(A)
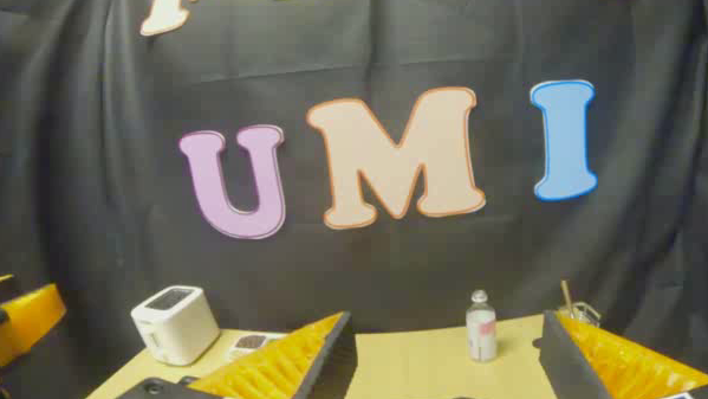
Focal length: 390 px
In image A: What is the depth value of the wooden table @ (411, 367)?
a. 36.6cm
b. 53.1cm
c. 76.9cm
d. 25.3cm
c
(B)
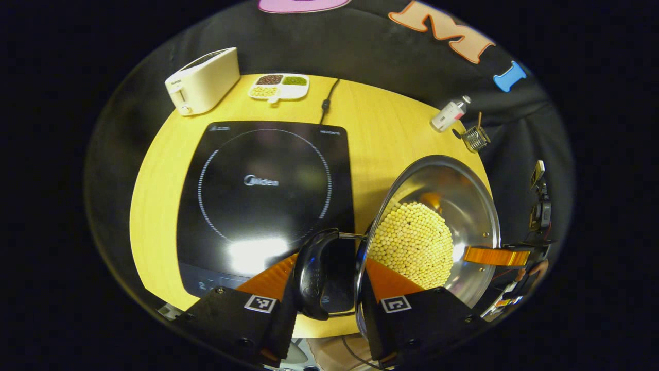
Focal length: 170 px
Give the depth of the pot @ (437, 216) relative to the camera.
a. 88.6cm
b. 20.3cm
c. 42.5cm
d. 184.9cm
b
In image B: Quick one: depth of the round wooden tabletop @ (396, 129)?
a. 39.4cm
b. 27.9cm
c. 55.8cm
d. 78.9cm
a
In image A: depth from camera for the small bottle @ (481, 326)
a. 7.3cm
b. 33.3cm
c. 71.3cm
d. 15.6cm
c
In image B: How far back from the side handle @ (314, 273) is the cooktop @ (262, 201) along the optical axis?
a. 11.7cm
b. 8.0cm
a
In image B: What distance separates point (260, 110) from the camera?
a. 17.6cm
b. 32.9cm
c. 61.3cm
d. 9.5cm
b
